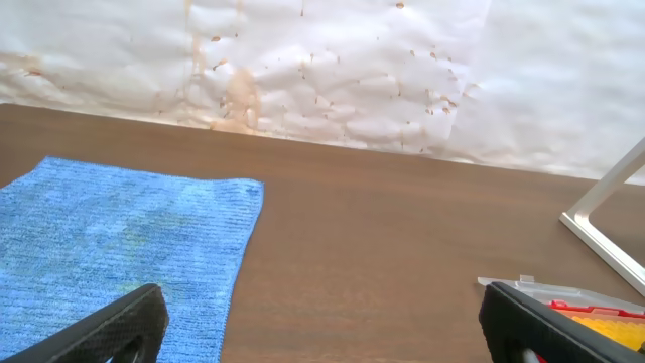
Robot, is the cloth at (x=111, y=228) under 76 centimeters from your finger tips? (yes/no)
Yes.

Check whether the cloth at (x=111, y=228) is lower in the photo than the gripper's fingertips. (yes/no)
No.

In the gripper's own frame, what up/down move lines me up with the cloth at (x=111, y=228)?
Down: 12.4 centimeters.

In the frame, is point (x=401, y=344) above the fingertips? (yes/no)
No.

